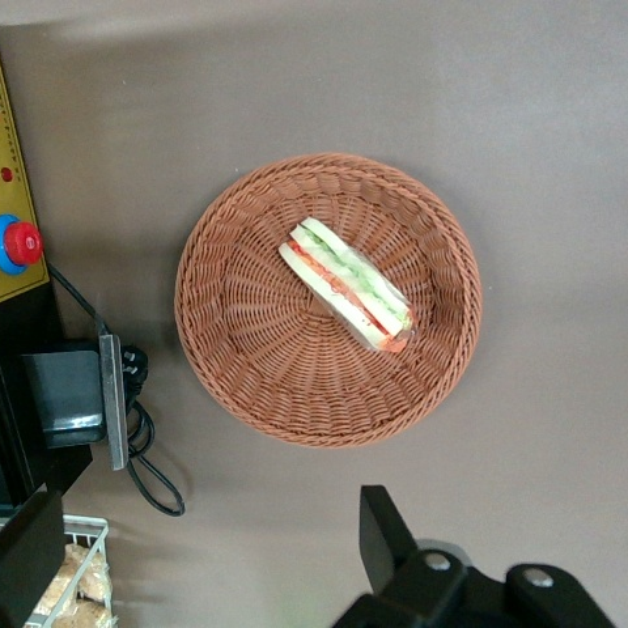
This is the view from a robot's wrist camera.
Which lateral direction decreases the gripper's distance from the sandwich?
right
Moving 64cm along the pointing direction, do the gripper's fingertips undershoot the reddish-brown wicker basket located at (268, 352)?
no
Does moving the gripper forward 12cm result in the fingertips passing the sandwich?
no
